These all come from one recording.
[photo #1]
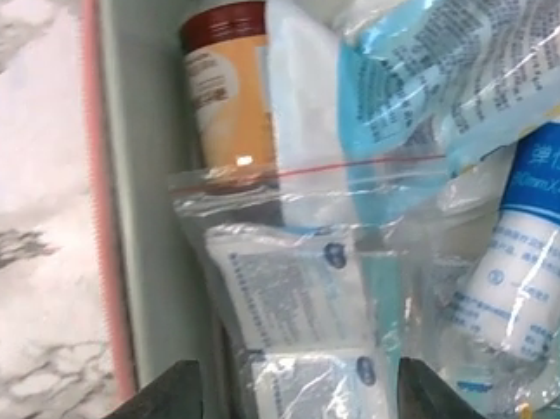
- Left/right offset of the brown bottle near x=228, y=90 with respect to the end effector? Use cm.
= left: 2.7
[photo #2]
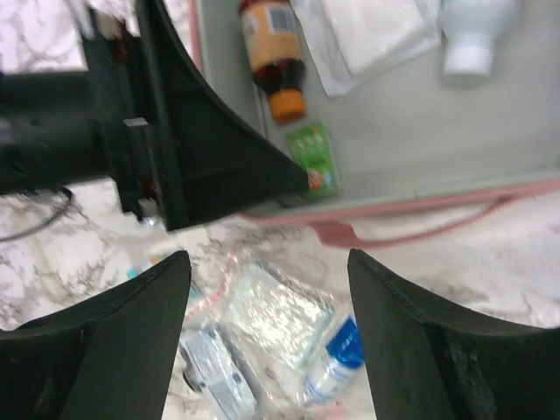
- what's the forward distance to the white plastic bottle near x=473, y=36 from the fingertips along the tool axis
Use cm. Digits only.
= 14.0
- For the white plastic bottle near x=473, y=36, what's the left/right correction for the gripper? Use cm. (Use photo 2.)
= right: 12.7
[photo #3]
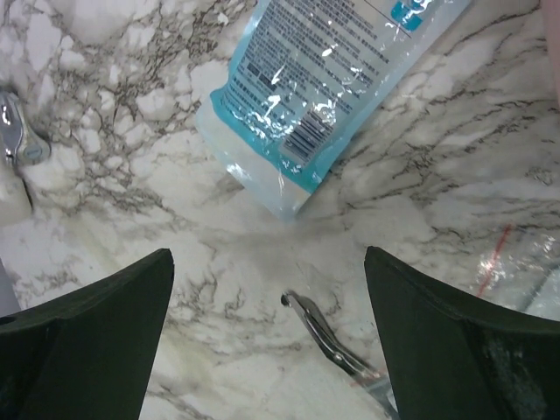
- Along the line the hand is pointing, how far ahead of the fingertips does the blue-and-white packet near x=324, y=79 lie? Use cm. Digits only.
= 8.8
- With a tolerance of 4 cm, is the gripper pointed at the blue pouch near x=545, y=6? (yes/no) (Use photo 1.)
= No.
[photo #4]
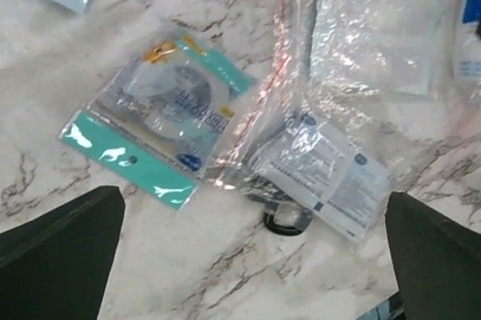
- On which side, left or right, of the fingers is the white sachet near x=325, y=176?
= right
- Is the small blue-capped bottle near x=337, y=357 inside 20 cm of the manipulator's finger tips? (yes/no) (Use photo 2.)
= Yes.
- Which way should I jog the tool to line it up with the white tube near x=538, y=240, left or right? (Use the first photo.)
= right
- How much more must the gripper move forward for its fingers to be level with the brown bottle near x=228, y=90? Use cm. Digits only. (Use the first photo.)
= 12.2
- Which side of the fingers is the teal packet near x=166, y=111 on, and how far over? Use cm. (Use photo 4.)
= left: 4.9
